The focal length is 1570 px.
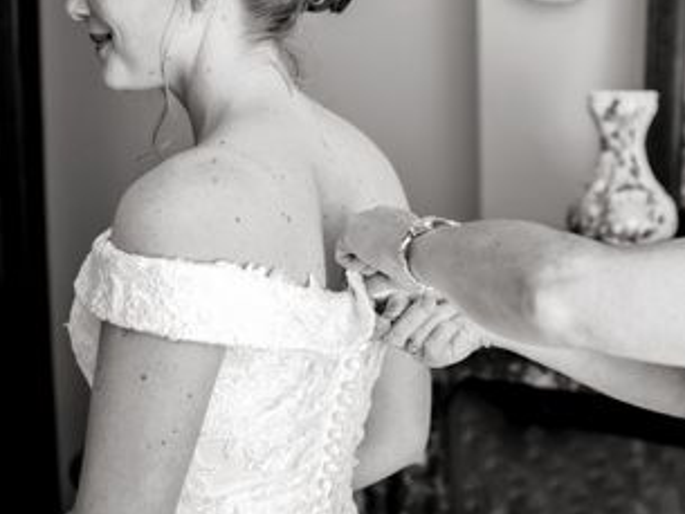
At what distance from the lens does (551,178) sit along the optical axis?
2.99 m

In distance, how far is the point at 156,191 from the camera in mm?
1445

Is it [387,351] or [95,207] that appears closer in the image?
[387,351]

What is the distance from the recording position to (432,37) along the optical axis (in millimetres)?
3366

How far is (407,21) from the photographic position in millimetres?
3404

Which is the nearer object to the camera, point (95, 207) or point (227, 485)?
point (227, 485)

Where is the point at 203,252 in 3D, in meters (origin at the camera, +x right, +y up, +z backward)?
(-0.13, 0.00, -1.45)

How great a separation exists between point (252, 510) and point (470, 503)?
1363mm

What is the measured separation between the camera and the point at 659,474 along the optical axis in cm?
302

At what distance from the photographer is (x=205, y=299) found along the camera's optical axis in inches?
56.5

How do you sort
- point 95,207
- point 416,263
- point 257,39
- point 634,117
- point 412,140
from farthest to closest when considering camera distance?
point 95,207 > point 412,140 > point 634,117 > point 257,39 > point 416,263

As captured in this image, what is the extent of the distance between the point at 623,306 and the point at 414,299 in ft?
1.47

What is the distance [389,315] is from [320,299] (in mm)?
115

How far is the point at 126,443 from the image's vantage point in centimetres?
144

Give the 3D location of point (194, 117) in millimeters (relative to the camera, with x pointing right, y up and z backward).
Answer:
(-155, 146, -1662)

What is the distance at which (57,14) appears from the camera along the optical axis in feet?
13.6

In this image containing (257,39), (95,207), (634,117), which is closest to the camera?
(257,39)

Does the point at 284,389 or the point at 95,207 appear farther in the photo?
the point at 95,207

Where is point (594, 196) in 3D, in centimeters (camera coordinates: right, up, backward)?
(43, 10, -264)

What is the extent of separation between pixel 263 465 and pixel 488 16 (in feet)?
5.52

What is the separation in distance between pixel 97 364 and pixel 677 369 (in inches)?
23.4

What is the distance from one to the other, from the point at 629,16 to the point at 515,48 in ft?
0.85

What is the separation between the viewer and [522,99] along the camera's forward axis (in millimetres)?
3025
